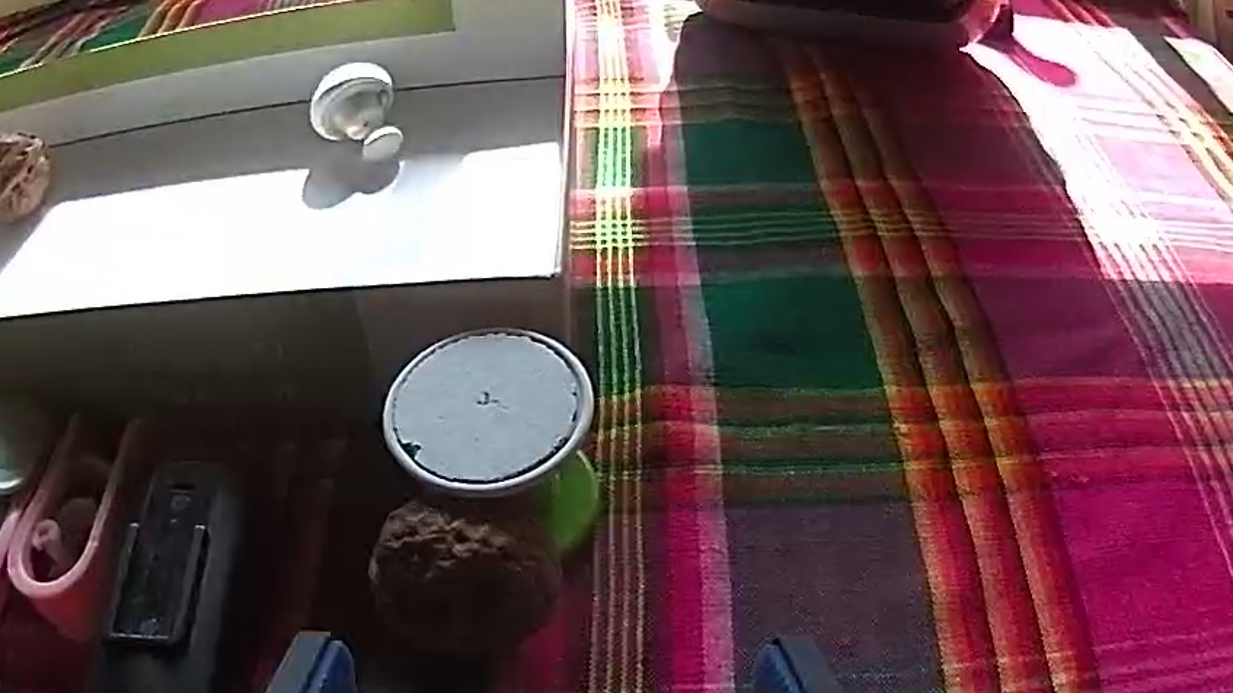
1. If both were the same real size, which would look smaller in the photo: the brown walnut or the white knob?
The white knob
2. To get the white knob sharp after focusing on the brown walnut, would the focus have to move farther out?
Yes
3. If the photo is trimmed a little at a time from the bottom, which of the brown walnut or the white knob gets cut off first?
The brown walnut
